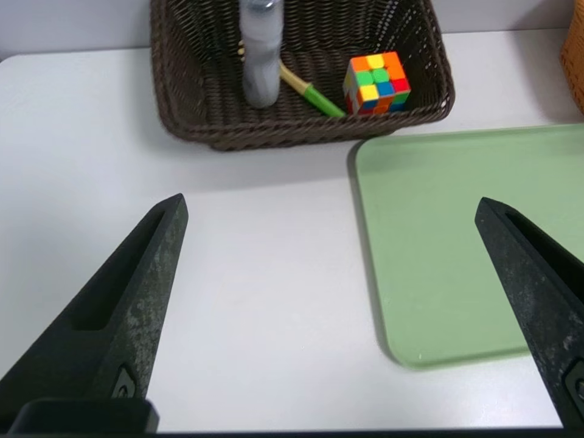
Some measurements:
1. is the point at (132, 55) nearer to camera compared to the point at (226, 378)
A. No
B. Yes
A
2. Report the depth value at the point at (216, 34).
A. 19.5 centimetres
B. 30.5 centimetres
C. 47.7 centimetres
C
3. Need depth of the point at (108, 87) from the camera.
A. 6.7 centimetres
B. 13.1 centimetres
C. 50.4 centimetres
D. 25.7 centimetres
C
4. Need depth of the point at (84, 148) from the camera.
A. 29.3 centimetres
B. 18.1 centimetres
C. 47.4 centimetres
C
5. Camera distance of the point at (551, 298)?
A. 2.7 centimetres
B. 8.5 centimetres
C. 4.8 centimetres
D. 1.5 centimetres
B
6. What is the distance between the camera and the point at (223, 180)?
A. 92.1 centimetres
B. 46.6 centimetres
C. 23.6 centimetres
B
